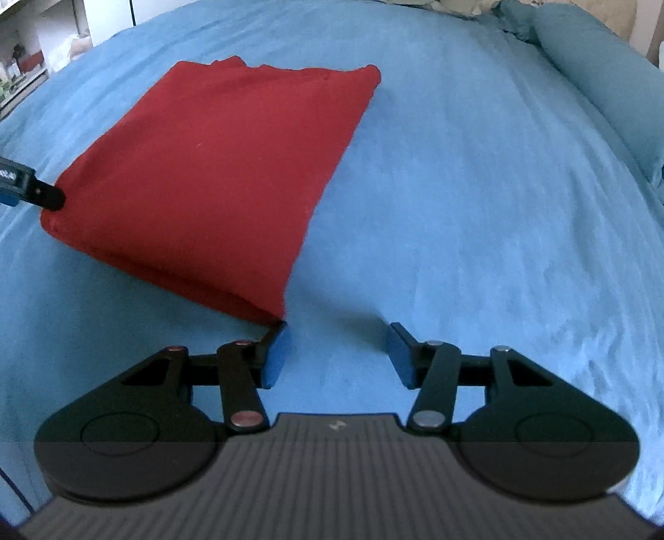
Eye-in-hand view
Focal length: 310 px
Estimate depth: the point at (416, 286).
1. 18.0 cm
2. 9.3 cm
1
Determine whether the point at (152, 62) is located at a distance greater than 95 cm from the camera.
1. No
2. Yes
1
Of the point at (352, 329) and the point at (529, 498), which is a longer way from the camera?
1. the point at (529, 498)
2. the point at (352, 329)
2
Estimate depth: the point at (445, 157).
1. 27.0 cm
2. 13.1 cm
1
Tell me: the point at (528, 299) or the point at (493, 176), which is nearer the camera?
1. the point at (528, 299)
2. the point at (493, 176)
1
